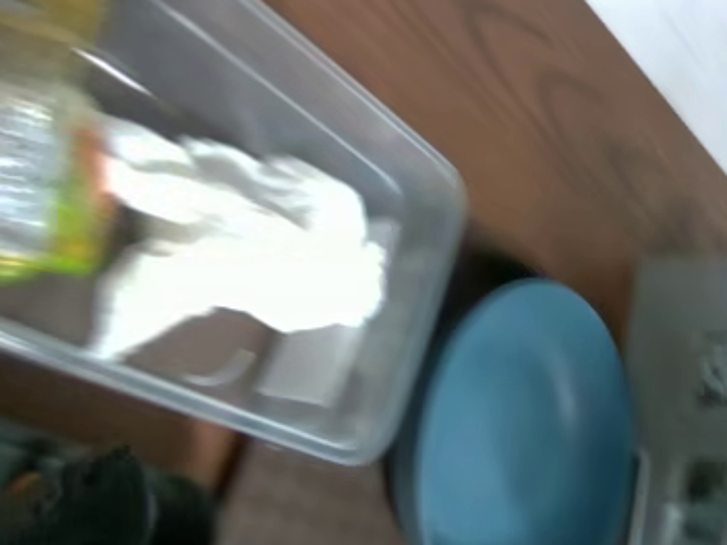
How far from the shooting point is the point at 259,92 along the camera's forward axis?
0.28m

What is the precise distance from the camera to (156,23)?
0.26 metres

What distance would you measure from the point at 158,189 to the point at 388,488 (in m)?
0.21

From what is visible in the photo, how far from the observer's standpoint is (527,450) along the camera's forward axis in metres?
0.46

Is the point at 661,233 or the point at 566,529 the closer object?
the point at 566,529

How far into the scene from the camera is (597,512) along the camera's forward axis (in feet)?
1.46

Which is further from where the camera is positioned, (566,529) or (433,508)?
(566,529)

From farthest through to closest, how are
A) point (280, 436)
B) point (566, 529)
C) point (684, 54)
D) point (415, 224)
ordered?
point (684, 54), point (566, 529), point (415, 224), point (280, 436)

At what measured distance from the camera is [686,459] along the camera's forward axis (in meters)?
0.48

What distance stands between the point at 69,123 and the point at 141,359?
115 millimetres

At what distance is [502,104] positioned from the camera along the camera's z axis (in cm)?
46.6

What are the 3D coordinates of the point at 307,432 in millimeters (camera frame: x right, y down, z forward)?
(-18, 56, 244)

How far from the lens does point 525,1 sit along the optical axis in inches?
19.11

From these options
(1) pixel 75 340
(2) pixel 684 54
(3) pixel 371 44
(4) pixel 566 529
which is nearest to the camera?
(1) pixel 75 340

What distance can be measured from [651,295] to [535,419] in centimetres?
17.3

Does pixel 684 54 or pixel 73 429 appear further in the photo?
pixel 684 54

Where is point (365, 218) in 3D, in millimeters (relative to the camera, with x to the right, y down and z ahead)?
(2, -25, 310)

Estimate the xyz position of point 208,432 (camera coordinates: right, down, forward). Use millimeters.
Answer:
(-69, 73, 325)

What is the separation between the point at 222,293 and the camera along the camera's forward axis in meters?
0.28

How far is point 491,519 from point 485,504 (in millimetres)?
12

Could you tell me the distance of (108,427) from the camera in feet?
0.98

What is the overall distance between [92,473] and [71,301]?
20.5cm

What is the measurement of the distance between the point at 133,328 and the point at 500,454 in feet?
0.87
